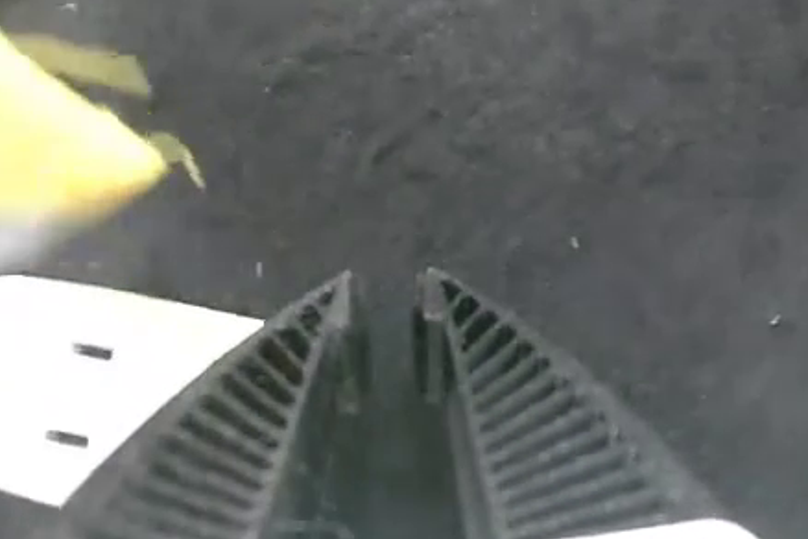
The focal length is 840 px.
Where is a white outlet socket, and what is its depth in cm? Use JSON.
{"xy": [58, 390], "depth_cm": 12.9}
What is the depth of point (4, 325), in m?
0.132
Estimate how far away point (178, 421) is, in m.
0.095
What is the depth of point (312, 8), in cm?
15.0
